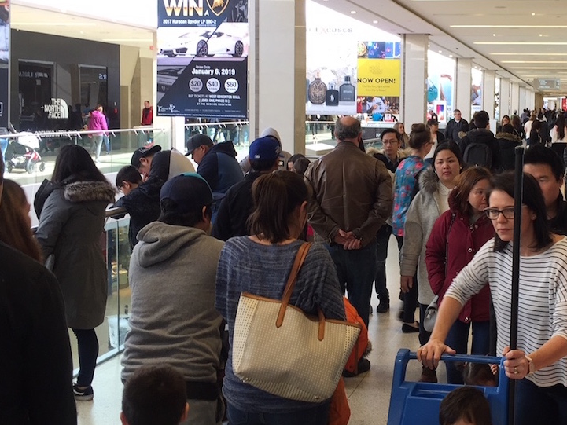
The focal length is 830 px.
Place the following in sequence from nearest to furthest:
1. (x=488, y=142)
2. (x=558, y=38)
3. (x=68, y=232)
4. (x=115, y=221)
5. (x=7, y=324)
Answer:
(x=7, y=324)
(x=68, y=232)
(x=115, y=221)
(x=488, y=142)
(x=558, y=38)

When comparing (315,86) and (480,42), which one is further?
(480,42)

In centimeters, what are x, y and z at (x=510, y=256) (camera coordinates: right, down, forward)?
(76, 15, 274)

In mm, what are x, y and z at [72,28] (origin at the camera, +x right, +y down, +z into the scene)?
(-7095, -6198, 28051)

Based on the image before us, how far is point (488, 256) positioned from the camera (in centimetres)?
283

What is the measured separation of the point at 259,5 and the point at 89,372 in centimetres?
697

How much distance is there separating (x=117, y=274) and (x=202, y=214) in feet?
9.83

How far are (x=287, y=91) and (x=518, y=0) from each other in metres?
7.56

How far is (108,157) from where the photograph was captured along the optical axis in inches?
661

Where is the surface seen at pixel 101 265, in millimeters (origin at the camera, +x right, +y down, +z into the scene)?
(-1088, 314, 4963)

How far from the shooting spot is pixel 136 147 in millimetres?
17868

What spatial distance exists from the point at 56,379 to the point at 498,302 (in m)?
1.55

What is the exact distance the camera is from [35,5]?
2315 centimetres

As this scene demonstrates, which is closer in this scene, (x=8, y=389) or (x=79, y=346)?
(x=8, y=389)

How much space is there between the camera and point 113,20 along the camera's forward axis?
86.2ft

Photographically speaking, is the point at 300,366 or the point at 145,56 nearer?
the point at 300,366

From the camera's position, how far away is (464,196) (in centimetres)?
440

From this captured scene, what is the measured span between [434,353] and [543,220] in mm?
574

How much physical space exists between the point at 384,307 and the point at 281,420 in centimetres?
490

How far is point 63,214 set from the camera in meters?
4.68

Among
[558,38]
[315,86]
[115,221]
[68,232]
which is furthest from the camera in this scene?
[558,38]

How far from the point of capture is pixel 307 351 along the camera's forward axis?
9.21 ft

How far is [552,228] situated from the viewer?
319 cm
